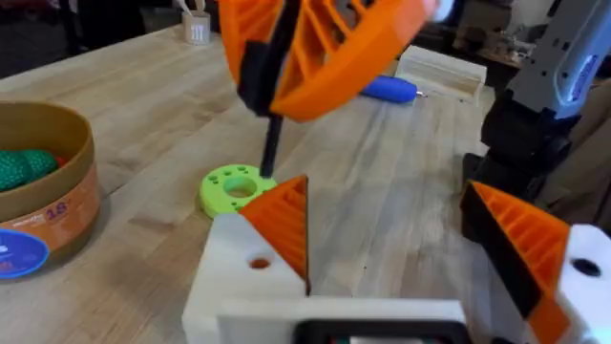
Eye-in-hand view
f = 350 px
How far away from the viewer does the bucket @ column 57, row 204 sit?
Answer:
The range from the camera to the bucket @ column 57, row 204 is 0.27 metres.
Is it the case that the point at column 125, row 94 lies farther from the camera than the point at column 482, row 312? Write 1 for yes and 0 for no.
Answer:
1
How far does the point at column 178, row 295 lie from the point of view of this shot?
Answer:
The camera sees the point at column 178, row 295 at a depth of 0.30 metres.
